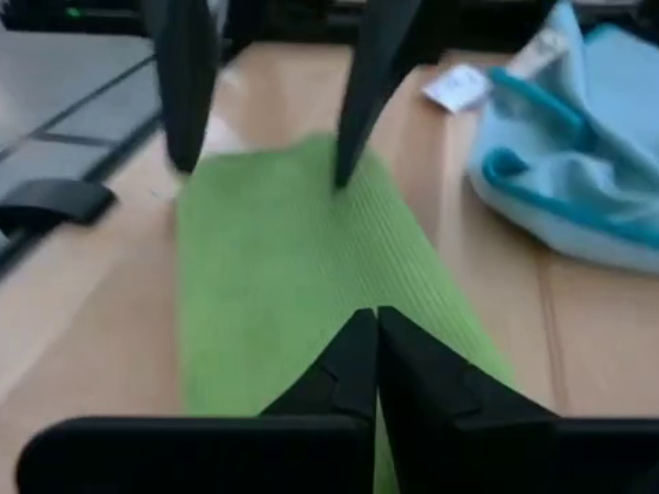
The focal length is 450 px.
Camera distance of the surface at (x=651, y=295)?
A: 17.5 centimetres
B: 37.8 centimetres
A
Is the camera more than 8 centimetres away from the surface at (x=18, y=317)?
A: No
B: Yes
B
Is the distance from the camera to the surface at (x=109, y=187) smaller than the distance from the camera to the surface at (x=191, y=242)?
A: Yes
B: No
B
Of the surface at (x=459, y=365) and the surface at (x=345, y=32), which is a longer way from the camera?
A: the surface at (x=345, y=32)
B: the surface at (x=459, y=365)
A
